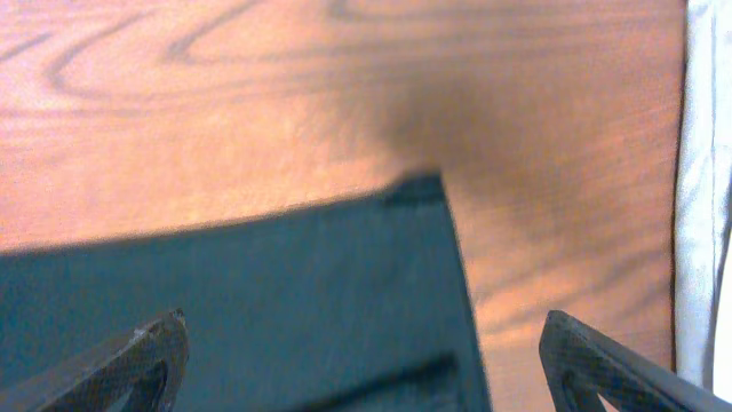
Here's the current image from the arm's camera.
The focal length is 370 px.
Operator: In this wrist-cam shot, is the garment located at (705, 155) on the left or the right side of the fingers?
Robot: It's right for the garment located at (705, 155).
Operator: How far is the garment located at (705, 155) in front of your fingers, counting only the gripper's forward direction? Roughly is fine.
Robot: Something like 16 cm.
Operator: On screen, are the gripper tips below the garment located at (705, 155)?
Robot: Yes.
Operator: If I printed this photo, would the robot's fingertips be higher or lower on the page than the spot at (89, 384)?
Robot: In the photo, the robot's fingertips appear higher than the spot at (89, 384).
